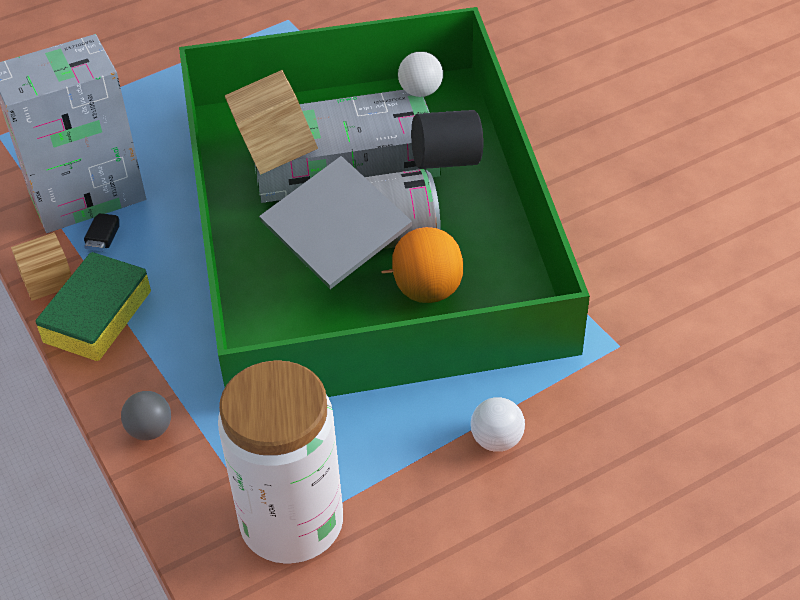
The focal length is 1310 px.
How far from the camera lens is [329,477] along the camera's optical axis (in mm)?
927

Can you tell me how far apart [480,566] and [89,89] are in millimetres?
527

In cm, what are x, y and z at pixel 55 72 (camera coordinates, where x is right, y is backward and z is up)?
(-29.9, -113.4, 19.7)

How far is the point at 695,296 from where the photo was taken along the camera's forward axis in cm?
115.0

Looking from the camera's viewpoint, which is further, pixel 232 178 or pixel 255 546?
pixel 232 178

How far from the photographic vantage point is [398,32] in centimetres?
131.4

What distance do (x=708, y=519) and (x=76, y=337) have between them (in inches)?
21.06

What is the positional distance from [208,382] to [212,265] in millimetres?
99

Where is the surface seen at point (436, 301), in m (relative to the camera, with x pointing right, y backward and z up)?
(0.032, -1.129, -0.001)

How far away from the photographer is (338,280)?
1099mm

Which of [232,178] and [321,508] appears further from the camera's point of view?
[232,178]

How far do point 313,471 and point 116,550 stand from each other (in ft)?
3.913

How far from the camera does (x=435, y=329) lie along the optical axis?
3.434ft

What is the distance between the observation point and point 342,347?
1041 millimetres

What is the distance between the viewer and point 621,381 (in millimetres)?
1089

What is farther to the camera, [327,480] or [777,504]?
[777,504]

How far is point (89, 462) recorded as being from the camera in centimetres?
211.3

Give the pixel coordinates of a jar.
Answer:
(282, 460)

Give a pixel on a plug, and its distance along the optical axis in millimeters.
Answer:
(101, 232), 1204 millimeters
